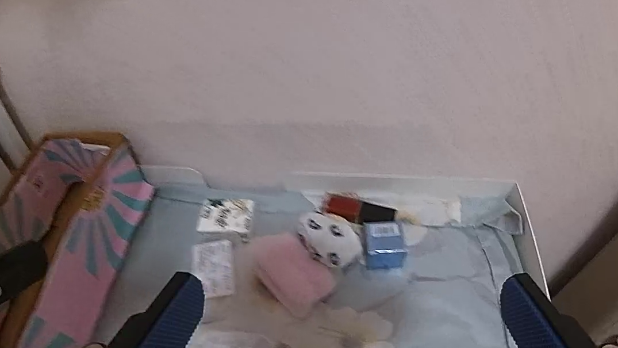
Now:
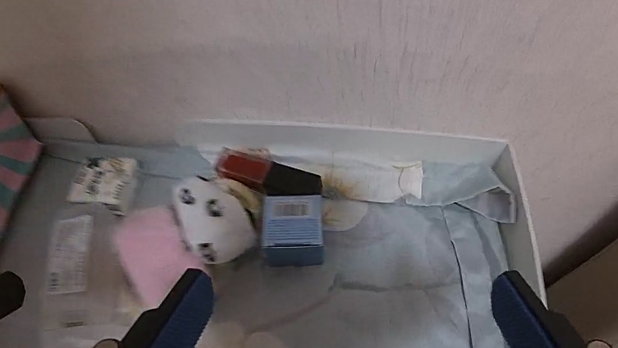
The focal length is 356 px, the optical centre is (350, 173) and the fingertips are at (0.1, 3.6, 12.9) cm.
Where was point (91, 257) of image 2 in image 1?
[234, 270]
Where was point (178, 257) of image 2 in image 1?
[309, 265]
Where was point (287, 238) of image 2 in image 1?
[384, 248]
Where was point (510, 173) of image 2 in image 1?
[518, 201]
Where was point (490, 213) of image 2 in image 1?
[506, 229]
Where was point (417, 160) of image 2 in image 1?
[456, 197]
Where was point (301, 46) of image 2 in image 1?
[373, 124]
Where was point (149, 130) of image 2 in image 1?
[259, 179]
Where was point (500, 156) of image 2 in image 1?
[511, 191]
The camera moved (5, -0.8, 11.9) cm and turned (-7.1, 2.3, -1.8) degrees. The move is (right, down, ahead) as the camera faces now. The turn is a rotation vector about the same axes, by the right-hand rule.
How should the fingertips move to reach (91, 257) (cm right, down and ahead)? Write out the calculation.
Match in image 1: (234, 270)
Lens distortion: too large to triangulate
Depth by eye ≈ 19.2 cm
Right of the camera ≈ -17.8 cm
Down from the camera ≈ 5.8 cm
Offset = (right, down, depth) − fingertips = (-17.8, 5.8, 19.2) − (0.1, 3.6, 12.9) = (-17.9, 2.2, 6.3) cm
Would closing now pinch that exact spot? no
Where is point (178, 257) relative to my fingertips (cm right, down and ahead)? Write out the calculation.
Match in image 1: (309, 265)
Lens distortion: too large to triangulate
Depth by eye ≈ 18.8 cm
Right of the camera ≈ -10.2 cm
Down from the camera ≈ 5.0 cm
Offset = (right, down, depth) − fingertips = (-10.2, 5.0, 18.8) − (0.1, 3.6, 12.9) = (-10.3, 1.4, 5.9) cm
Would closing now pinch that exact spot? no
